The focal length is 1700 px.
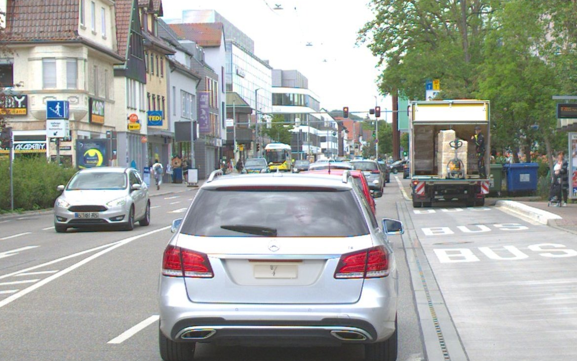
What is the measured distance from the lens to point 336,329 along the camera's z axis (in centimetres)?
1175

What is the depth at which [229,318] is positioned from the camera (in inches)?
464

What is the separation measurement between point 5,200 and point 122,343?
38971 millimetres

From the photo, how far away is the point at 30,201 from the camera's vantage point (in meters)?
55.8

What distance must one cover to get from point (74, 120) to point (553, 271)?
46.7 m

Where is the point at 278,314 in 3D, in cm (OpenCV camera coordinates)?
(-7, 92, 1171)

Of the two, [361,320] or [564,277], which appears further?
[564,277]

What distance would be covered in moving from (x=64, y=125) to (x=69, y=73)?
1136 cm

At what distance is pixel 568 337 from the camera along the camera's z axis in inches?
595

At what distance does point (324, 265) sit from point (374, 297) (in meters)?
0.42

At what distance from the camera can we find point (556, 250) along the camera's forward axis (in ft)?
94.2

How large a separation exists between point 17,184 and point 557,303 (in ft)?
125

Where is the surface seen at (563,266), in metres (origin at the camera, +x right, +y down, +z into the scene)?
(4.02, 1.24, 24.64)

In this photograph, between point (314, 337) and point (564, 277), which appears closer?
point (314, 337)

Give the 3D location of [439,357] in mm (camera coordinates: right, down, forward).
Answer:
(1237, 1440, 13842)

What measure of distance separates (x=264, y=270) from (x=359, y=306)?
2.33 ft

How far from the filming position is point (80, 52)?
79240 millimetres

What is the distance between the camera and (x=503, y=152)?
2354 inches

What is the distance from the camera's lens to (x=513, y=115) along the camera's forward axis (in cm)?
6704

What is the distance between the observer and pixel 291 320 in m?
11.8
